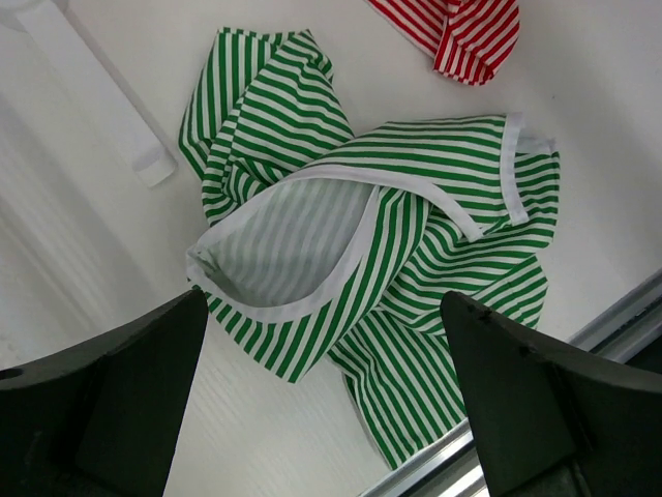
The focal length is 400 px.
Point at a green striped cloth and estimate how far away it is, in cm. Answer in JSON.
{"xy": [336, 243], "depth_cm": 27.2}
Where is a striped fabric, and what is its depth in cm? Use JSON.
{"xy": [468, 35], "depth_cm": 33.3}
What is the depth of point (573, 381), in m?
0.073
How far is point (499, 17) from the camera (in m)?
0.344
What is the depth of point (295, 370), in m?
0.273
